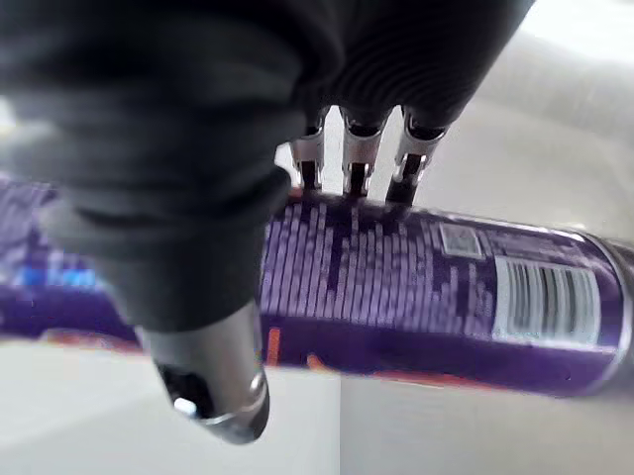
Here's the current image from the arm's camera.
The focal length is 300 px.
The distance between the lens and the point at (x=531, y=327) is 3.6 in.
In terms of distance to the camera, between the point at (x=367, y=305) and the point at (x=599, y=217) the larger belongs to the point at (x=599, y=217).
A string stretched from the point at (x=367, y=305) to the point at (x=454, y=297) would measure 1.1 in.
The nearer to the camera, of the point at (x=533, y=175) and the point at (x=464, y=384), is the point at (x=464, y=384).
distance from the point at (x=533, y=175) to the point at (x=464, y=384) is roughly 6.8 in
The z-distance from the camera to the point at (x=14, y=219) is 3.5 in.
